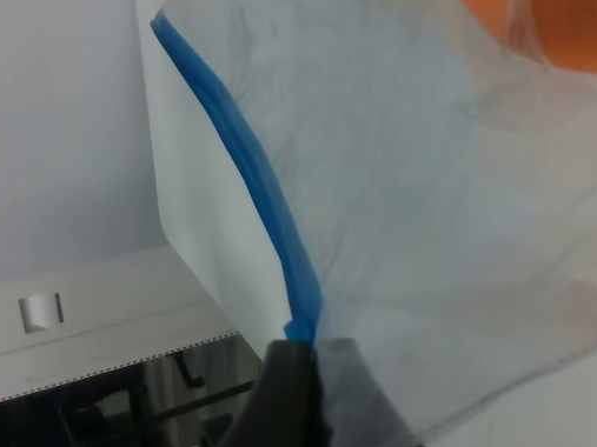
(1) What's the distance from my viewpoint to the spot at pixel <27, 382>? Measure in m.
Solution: That's 1.474 meters.
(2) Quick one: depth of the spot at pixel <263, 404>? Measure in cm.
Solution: That's 9.5 centimeters.
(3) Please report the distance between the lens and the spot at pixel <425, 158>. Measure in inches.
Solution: About 13.0 inches.
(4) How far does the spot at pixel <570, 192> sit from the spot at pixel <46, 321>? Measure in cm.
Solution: Roughly 134.2 centimeters in a straight line.
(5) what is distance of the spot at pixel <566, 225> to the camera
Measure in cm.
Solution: About 26.2 centimeters.
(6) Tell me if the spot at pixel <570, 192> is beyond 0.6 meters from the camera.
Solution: no
